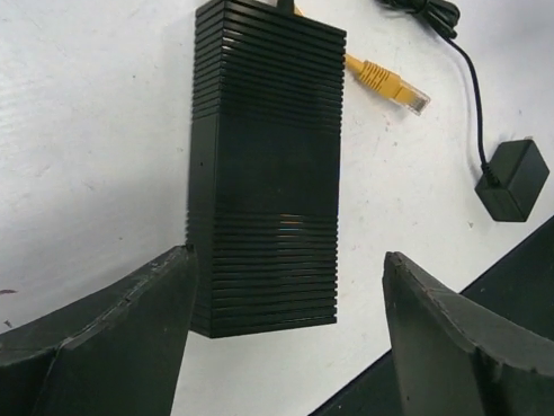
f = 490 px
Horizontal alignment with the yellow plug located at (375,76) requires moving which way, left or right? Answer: I'm going with right.
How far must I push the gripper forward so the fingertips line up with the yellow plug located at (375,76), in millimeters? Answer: 141 mm in the pointing direction.
